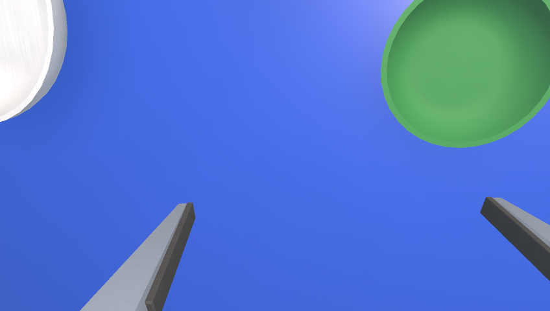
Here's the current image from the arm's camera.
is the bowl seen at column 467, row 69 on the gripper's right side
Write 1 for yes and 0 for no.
1

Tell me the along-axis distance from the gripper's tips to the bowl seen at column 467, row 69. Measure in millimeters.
89 mm.

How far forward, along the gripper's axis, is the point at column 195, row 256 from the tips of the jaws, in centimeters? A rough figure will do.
9 cm.

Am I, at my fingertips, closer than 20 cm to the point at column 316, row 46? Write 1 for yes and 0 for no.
1

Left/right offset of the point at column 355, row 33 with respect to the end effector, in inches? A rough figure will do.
Looks like 1 in to the right.

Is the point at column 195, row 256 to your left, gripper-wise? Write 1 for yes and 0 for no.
1

